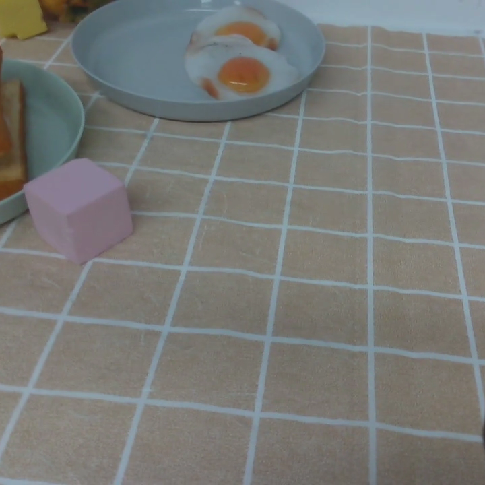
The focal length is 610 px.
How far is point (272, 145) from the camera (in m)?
0.401
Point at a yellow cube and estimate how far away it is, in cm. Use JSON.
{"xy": [24, 24], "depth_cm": 47.9}
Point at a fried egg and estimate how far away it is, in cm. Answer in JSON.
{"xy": [237, 21], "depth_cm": 50.5}
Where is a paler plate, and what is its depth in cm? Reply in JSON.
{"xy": [129, 41], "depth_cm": 48.6}
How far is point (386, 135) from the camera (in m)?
0.416
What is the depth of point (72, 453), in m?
0.239
